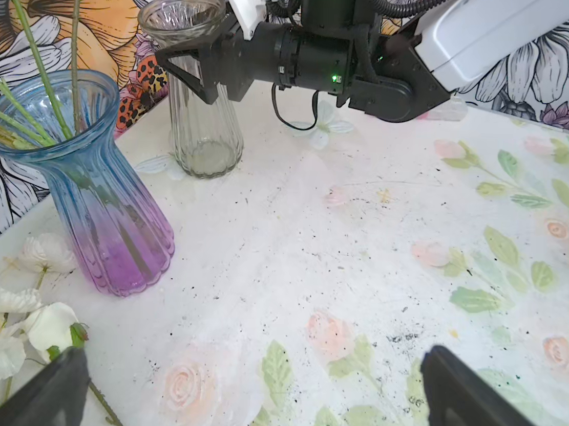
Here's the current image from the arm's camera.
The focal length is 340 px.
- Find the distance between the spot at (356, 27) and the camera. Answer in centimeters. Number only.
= 28.2
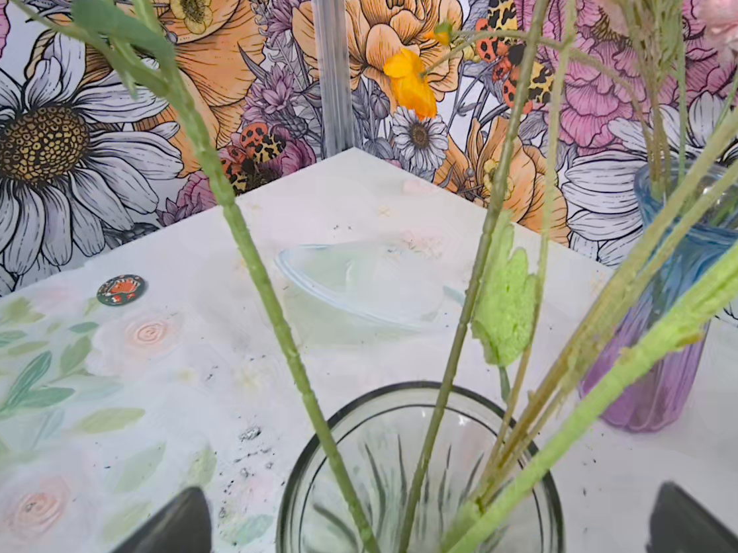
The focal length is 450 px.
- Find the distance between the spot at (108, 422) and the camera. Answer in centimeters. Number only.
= 45.6
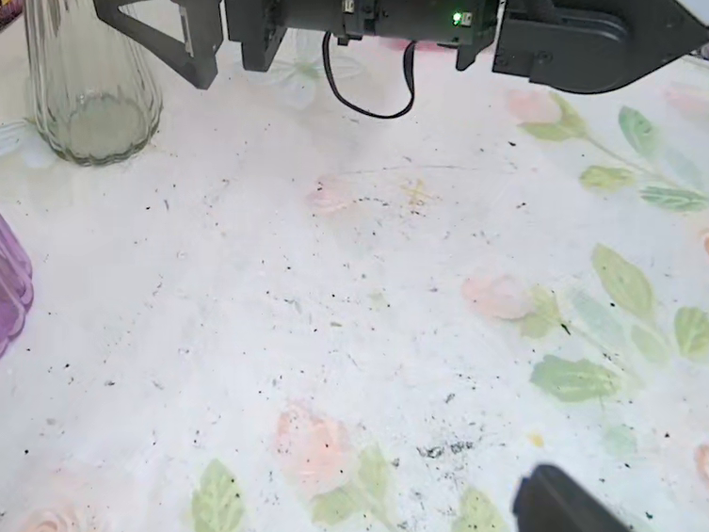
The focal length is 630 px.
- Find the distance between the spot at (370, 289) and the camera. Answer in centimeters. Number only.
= 45.3
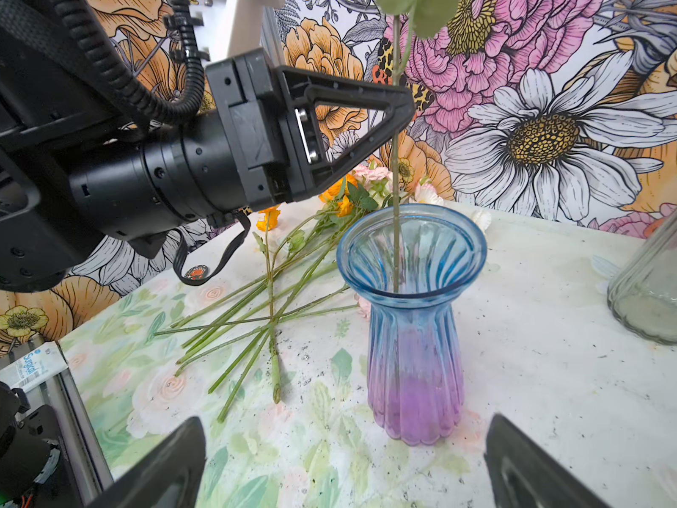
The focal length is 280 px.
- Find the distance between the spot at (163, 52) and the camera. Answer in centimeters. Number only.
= 60.8
